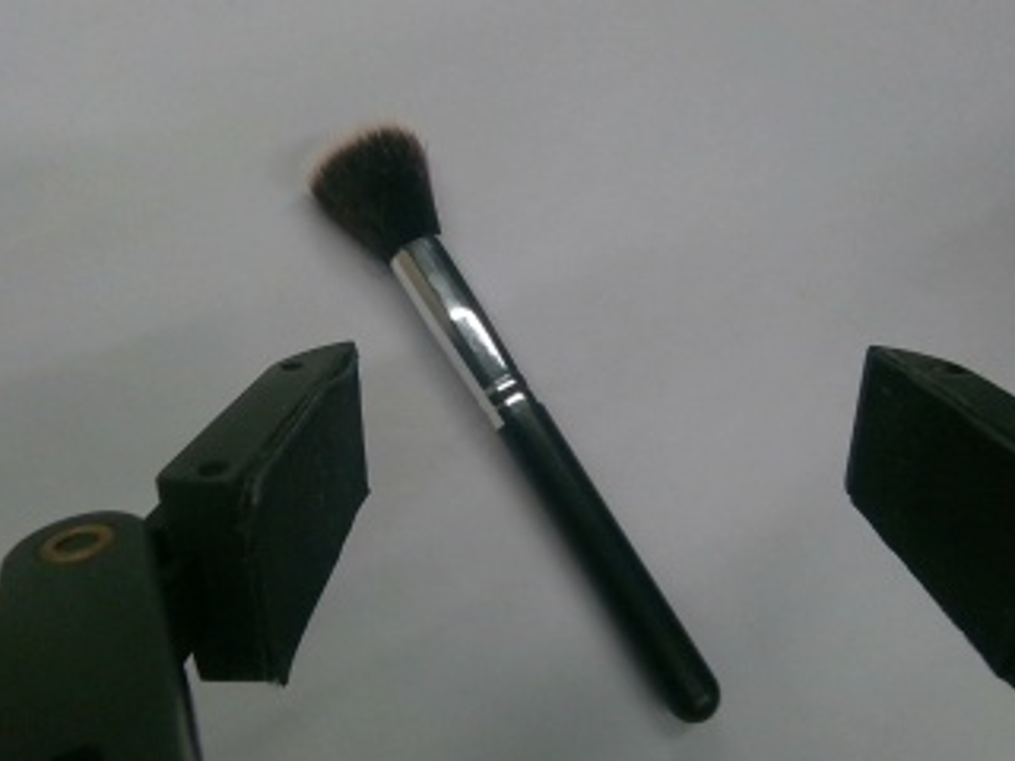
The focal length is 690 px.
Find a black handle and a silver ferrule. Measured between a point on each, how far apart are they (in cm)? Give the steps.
Black handle: pixel (654, 629), depth ≈ 14.3 cm
Silver ferrule: pixel (432, 283), depth ≈ 15.8 cm
Difference across the image ≈ 8.9 cm
Depth difference = 15.8 - 14.3 = 1.5 cm
Distance = sqrt(difference across the image^2 + depth difference^2) = sqrt(8.9^2 + 1.5^2) = 9.0 cm
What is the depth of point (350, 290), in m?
0.166
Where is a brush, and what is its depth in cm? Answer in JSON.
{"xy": [372, 182], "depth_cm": 15.8}
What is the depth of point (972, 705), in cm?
16.7
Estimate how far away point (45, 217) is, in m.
0.155
